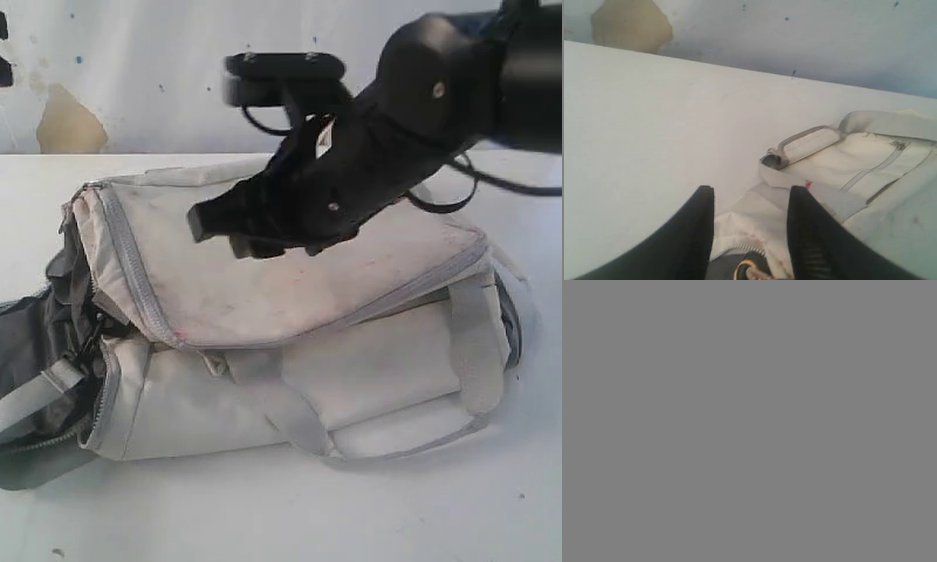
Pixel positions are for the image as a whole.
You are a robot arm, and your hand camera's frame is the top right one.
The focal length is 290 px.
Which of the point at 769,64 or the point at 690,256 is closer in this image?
the point at 690,256

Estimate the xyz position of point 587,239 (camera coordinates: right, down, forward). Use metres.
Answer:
(-0.184, 0.127, 0.327)

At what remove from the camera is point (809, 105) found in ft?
1.748

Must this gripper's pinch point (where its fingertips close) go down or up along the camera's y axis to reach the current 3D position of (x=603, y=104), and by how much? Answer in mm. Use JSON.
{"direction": "up", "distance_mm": 64}

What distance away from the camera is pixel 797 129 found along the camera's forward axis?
49.3 centimetres

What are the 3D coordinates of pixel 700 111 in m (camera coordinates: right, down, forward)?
(-0.081, -0.025, 0.462)

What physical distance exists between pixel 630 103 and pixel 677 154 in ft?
0.346

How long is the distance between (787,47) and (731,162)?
0.246 m

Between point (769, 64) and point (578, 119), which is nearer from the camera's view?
point (578, 119)

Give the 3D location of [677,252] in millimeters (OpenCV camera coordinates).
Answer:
(-17, 30, 70)

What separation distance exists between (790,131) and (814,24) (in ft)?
0.604

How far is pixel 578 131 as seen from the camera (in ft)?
1.253

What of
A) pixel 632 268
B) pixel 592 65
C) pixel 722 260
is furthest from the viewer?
pixel 592 65

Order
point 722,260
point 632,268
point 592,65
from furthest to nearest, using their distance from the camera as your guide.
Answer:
1. point 592,65
2. point 722,260
3. point 632,268

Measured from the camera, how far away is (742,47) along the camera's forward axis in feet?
1.723

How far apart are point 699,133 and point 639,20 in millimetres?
202

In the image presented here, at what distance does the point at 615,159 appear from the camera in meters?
0.380

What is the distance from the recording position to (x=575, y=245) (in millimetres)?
320

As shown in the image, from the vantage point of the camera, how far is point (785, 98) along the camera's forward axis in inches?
20.81

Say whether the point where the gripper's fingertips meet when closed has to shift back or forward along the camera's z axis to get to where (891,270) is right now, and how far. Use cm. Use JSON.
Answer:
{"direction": "back", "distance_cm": 5.5}

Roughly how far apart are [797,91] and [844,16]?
0.150 meters

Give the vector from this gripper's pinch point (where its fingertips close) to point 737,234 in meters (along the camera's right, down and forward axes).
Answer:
(-0.014, 0.072, 0.157)

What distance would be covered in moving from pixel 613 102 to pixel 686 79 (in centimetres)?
12.2

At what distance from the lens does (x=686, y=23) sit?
0.465 m

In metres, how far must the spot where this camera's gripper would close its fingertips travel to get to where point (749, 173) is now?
0.310

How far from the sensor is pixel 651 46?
0.506 m

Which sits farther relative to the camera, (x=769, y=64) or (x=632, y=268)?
(x=769, y=64)
